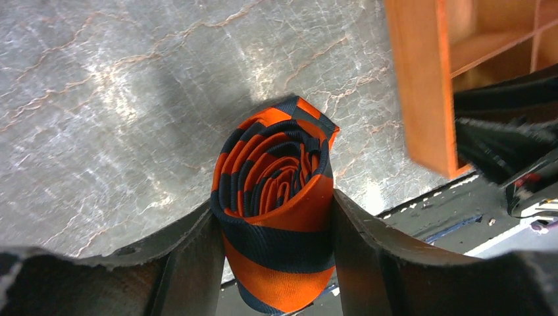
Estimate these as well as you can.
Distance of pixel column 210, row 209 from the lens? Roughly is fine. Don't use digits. Eleven centimetres
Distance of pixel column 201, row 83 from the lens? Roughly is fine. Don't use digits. Nineteen centimetres
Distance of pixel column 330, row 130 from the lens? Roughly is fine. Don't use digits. Twenty-two centimetres
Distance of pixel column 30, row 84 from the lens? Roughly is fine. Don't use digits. Sixteen centimetres
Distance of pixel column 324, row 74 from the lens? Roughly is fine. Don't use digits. Twenty-one centimetres
